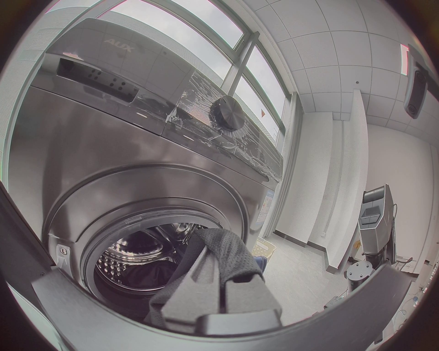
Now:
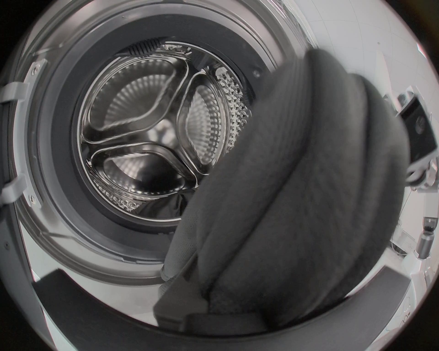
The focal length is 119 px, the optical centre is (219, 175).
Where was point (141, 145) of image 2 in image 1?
hidden
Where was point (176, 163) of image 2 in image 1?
[155, 235]
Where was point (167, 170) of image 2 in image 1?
[148, 240]
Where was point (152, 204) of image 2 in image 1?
[137, 273]
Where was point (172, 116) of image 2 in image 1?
hidden
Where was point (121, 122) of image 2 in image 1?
hidden
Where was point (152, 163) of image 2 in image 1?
[136, 236]
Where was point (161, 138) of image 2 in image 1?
hidden
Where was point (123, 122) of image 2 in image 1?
hidden
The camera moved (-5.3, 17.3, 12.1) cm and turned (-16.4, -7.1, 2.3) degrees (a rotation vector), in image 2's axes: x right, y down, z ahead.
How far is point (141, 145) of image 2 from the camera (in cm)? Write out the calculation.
Match in image 1: hidden, so can't triangulate
Estimated depth ≈ 30.9 cm
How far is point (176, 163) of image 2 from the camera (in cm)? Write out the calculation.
Match in image 1: (155, 235)
Lens distortion: too large to triangulate
Estimated depth ≈ 39.9 cm
